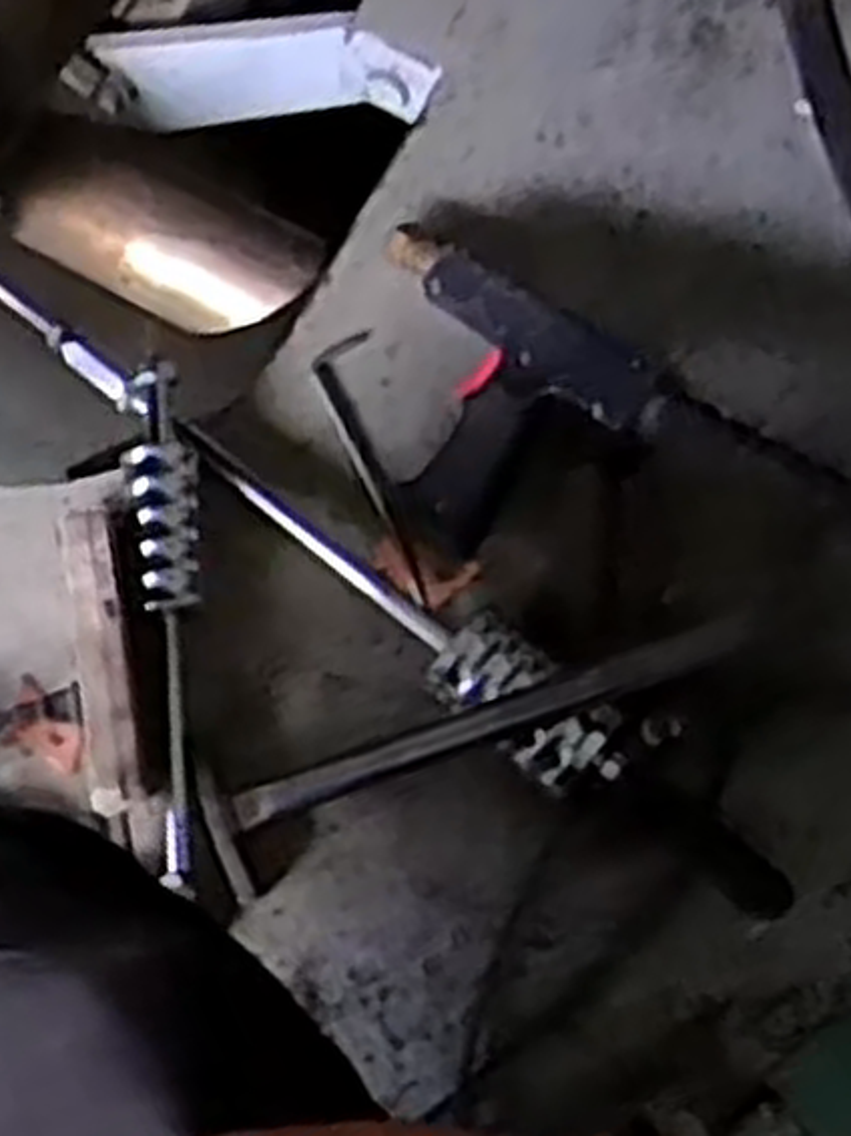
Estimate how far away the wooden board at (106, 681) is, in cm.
90.1
